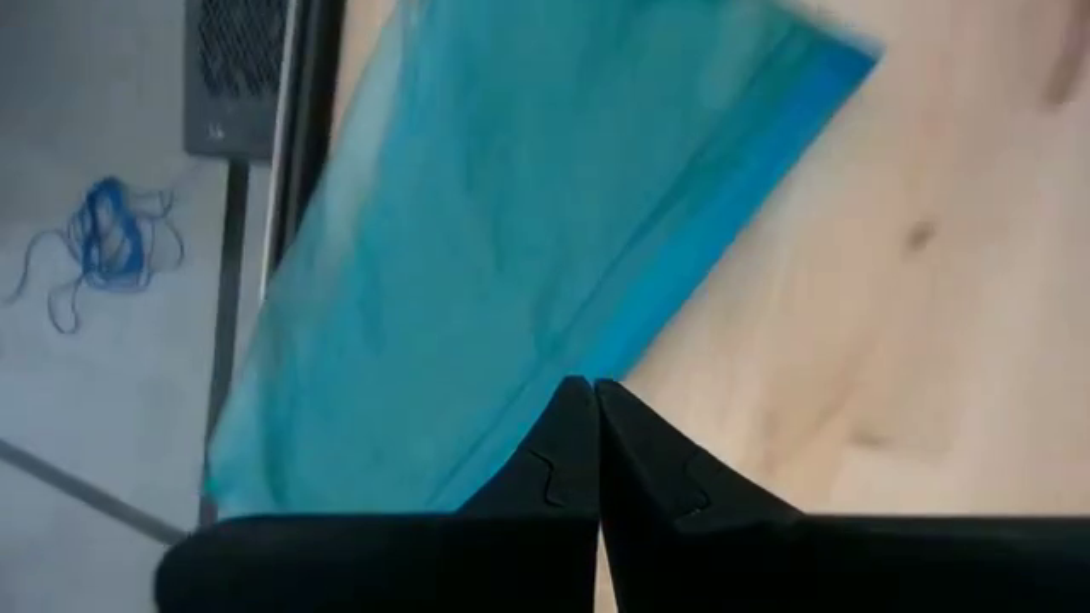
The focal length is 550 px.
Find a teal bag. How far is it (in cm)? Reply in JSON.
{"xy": [576, 133], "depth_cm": 26.1}
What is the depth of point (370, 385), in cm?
30.0
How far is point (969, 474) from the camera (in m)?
0.240
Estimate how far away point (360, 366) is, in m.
0.302
